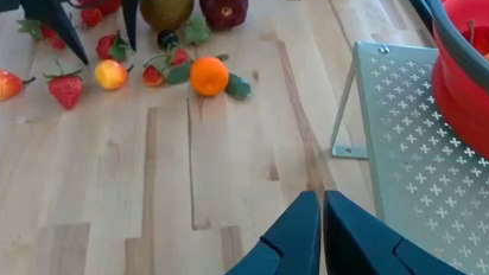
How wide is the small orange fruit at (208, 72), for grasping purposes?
About 42mm across.
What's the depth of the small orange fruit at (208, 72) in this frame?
The depth is 423mm.
